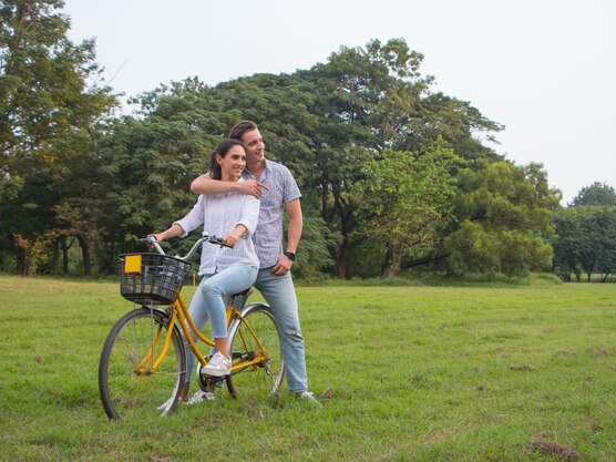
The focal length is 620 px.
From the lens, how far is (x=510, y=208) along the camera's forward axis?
3073cm

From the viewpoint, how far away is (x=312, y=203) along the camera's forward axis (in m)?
32.6

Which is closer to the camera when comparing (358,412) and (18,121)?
(358,412)

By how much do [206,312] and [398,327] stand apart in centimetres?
554

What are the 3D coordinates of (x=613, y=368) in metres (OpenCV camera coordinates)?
(3.13, 1.41, 6.30)

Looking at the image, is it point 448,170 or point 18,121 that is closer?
point 18,121

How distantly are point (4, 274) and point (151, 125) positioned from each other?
7.97 metres

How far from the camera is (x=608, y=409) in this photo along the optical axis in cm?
440

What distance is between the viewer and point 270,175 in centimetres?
476

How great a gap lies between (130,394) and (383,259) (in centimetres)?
3173

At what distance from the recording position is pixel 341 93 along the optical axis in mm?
31378

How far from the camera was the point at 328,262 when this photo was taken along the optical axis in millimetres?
27831

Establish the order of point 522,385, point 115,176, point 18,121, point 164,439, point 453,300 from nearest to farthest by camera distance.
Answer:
point 164,439, point 522,385, point 453,300, point 18,121, point 115,176

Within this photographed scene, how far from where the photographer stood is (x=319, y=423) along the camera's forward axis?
4.04 meters

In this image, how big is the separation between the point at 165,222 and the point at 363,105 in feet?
42.5

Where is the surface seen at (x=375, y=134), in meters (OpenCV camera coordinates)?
(3.42, -4.91, 31.50)

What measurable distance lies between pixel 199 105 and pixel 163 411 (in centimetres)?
2364

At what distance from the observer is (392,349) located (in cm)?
777

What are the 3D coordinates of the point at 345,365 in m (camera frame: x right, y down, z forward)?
(0.39, 1.41, 6.53)

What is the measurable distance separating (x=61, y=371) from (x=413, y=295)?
12.7 metres

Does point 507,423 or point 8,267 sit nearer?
point 507,423

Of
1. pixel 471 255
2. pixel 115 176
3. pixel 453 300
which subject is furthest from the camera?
pixel 471 255

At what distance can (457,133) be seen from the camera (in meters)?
32.9
